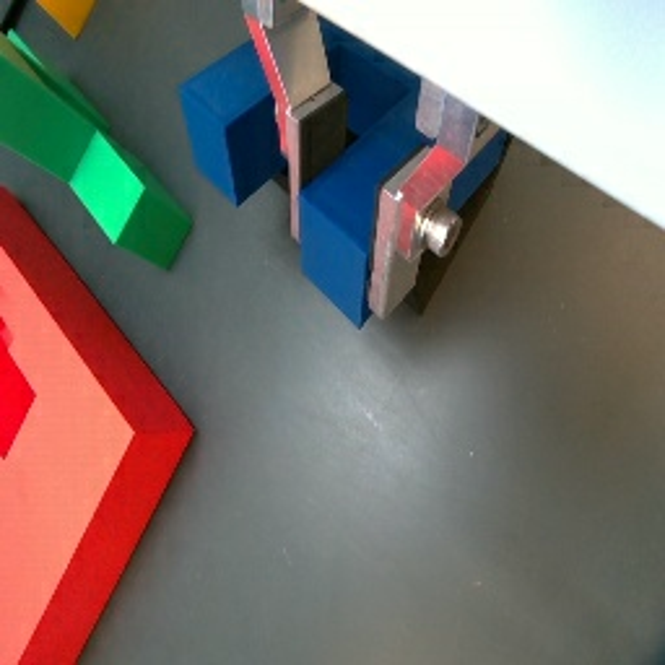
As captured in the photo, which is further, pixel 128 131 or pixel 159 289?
pixel 128 131

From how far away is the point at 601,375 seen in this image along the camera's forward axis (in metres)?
0.19

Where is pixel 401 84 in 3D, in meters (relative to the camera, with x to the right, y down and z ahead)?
(0.035, -0.085, 0.184)

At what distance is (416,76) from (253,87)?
0.244 feet

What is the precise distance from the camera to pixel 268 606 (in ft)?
0.73

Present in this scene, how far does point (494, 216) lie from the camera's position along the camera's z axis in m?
0.21

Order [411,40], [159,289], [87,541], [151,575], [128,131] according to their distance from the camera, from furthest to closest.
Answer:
[128,131] → [159,289] → [151,575] → [87,541] → [411,40]

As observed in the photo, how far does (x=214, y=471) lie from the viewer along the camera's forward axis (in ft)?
0.80

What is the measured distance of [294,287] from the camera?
0.787ft

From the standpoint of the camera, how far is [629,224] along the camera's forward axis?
190mm

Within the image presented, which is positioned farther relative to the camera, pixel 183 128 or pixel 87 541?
pixel 183 128

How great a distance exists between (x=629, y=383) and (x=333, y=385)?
0.14 m

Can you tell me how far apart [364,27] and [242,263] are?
18.1cm

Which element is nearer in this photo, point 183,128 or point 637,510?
point 637,510

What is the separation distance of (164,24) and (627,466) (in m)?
0.35

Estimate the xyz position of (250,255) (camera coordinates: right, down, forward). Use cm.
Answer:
(-4.6, -3.7, 25.1)

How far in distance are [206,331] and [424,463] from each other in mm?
143

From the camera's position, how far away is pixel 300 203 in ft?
0.49

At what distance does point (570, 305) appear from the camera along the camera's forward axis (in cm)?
19.4

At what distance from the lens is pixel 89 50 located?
1.037 ft

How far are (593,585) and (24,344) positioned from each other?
11.97 inches

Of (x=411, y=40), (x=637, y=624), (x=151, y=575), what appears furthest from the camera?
(x=151, y=575)

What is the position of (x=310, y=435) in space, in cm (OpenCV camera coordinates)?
(-0.8, 4.2, 22.7)
